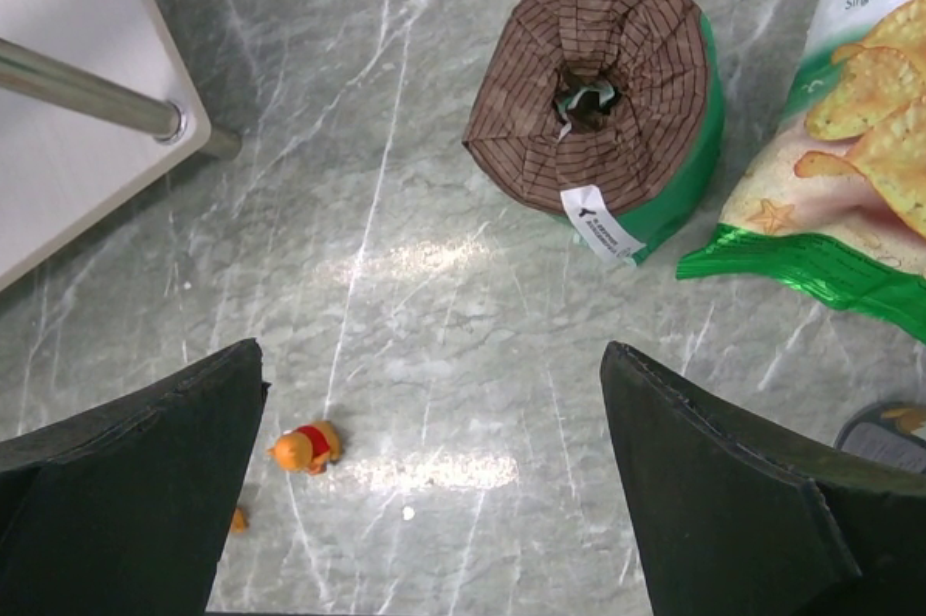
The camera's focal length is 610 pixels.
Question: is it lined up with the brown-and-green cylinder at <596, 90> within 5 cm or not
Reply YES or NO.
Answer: NO

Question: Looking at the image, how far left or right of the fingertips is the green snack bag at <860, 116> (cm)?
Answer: right 18.8 cm

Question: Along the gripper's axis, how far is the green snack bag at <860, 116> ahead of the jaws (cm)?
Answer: 15.1 cm

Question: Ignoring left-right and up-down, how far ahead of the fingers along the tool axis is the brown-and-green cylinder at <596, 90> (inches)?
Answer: 7.3 in

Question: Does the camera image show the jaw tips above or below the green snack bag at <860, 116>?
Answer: below

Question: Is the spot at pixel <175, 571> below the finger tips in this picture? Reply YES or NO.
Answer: YES

